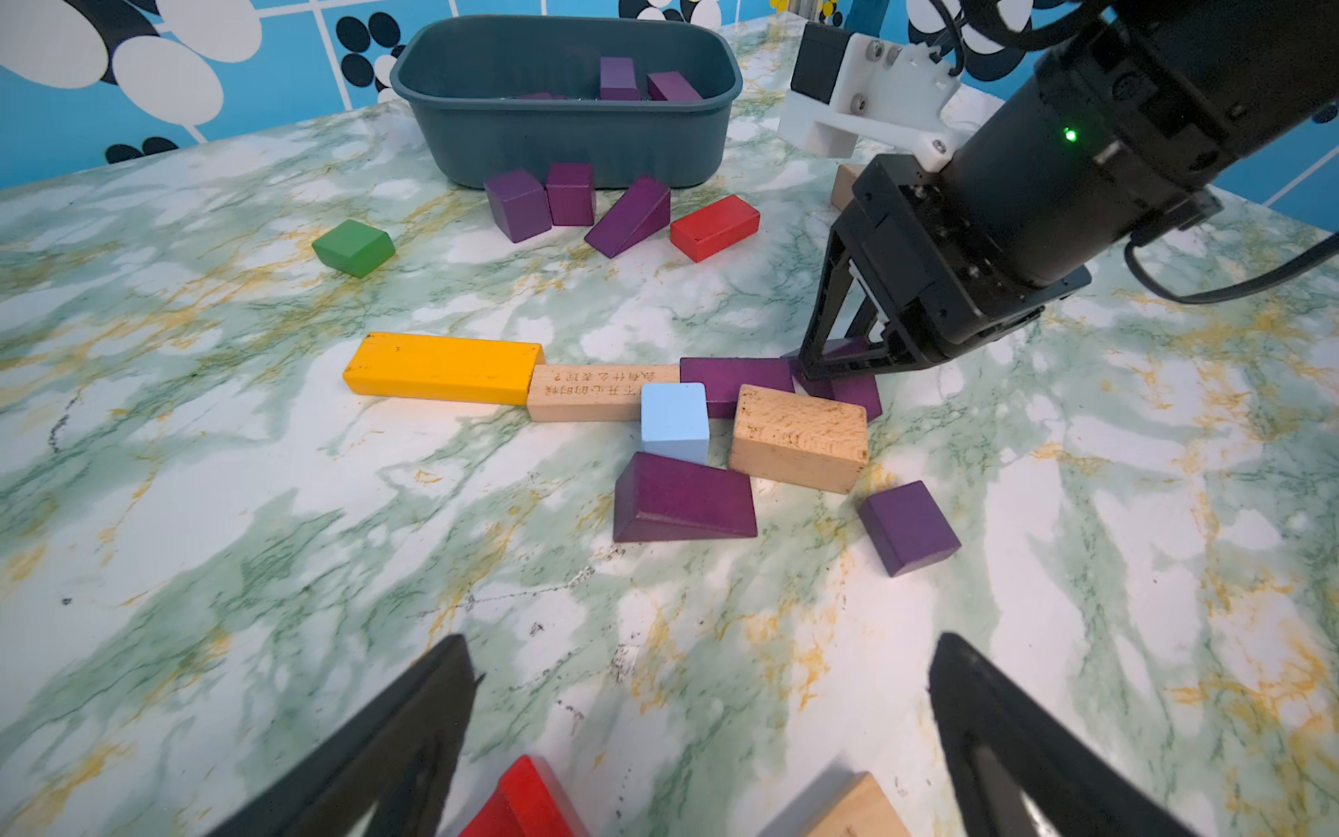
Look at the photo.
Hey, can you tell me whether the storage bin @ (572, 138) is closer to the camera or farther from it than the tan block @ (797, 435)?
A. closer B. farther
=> B
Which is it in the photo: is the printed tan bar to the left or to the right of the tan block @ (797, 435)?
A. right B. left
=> B
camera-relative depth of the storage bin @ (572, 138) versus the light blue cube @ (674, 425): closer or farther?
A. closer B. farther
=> B
